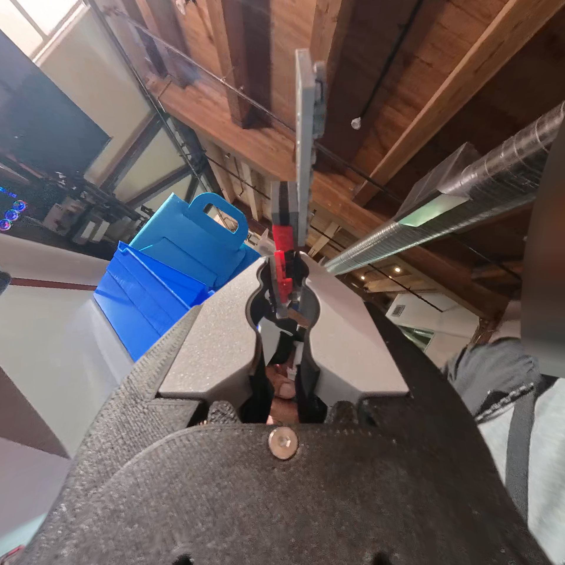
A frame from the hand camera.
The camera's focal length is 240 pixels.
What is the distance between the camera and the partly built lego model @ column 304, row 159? Roughly 78 mm
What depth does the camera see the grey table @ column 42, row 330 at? Roughly 254 mm
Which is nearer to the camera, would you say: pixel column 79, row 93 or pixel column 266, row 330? Pixel column 266, row 330
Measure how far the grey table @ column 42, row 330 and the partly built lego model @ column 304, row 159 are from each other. Roughly 331 mm
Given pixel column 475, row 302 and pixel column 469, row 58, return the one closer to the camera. Pixel column 469, row 58
